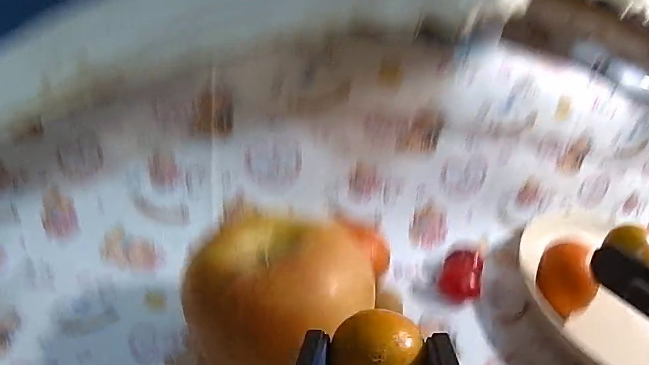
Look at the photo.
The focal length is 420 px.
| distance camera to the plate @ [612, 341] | 24 centimeters |
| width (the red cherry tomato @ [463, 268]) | 3 centimeters |
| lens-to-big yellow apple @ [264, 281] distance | 14 centimeters |
